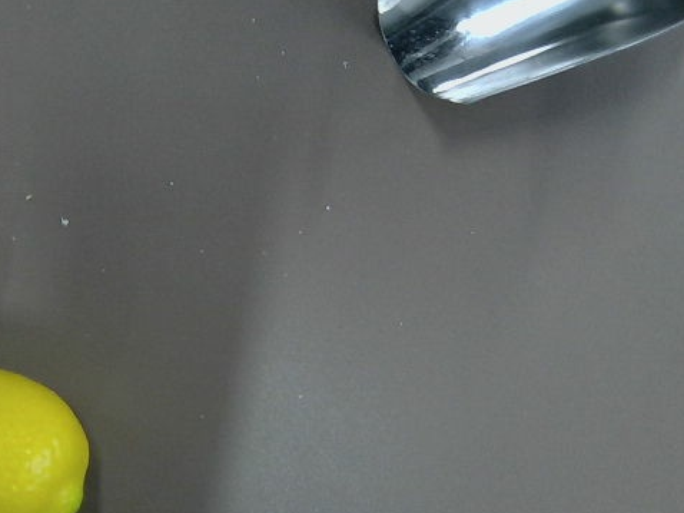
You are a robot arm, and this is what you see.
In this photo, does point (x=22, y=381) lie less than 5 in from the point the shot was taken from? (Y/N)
N

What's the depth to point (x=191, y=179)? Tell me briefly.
Around 11.6 in.

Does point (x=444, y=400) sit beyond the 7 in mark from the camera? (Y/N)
Y

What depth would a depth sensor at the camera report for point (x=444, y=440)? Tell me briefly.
The depth is 12.0 in.

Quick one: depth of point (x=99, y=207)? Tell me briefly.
11.7 in, roughly.

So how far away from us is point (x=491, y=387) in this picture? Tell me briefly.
I'd estimate 11.8 in.

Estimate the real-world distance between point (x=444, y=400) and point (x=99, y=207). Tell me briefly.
It comes to 7.0 in.

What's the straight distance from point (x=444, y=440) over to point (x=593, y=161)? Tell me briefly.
The distance is about 5.6 in.

